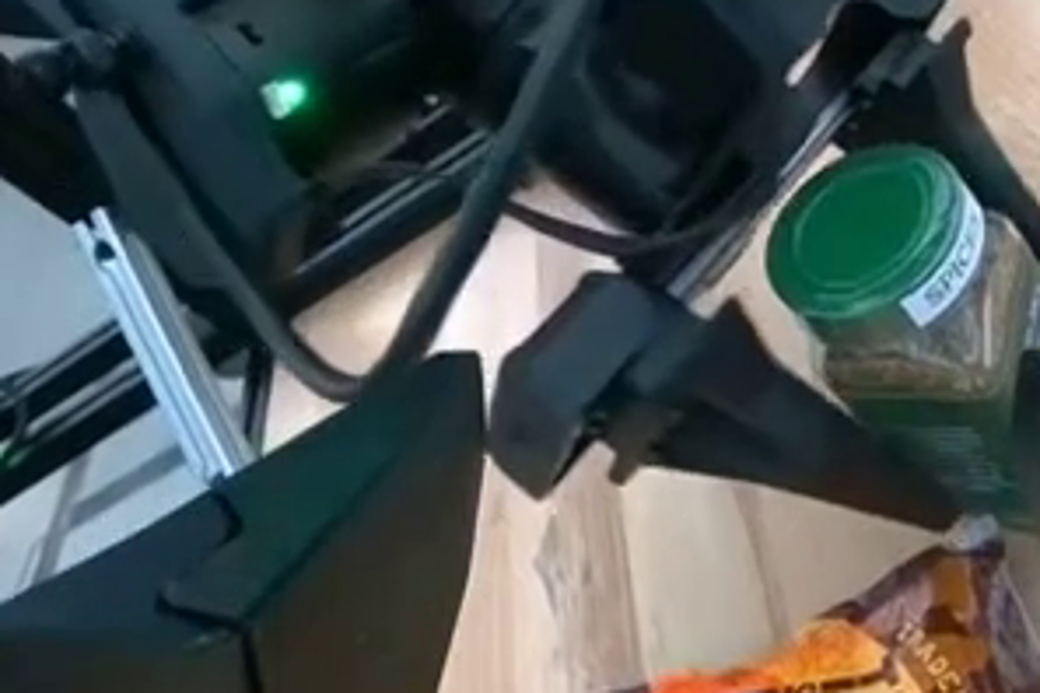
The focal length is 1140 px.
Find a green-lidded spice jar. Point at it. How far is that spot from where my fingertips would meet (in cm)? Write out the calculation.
Where the fingertips would meet: pixel (745, 392), depth ≈ 10.9 cm
Green-lidded spice jar: pixel (905, 278), depth ≈ 22.0 cm
Forward = object depth - fingertip depth = 22.0 - 10.9 = 11.1 cm
Right of the fingertips ≈ 4.2 cm
Down from the fingertips ≈ -0.3 cm
Straight-line distance = √(forward² + right² + down²) = √(11.1² + 4.2² + (-0.3)²) = 11.9 cm
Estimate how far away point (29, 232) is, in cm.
329.7
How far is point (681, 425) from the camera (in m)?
0.24
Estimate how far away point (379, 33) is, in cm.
25.2
